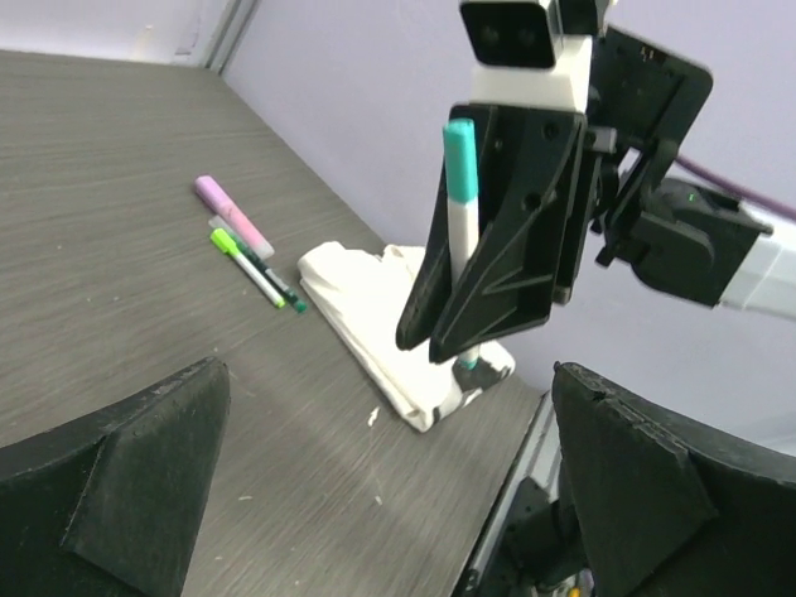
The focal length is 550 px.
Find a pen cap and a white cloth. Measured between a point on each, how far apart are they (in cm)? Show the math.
Pen cap: at (218, 201), depth ≈ 59.4 cm
White cloth: at (356, 283), depth ≈ 61.7 cm
Offset in the image plane ≈ 17.3 cm
Depth offset = 61.7 - 59.4 = 2.3 cm
Straight-line distance = √(offset in the image plane² + depth offset²) = √(17.3² + 2.3²) = 17.5 cm
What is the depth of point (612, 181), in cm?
32.4
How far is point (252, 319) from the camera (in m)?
0.530
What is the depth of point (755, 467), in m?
0.072
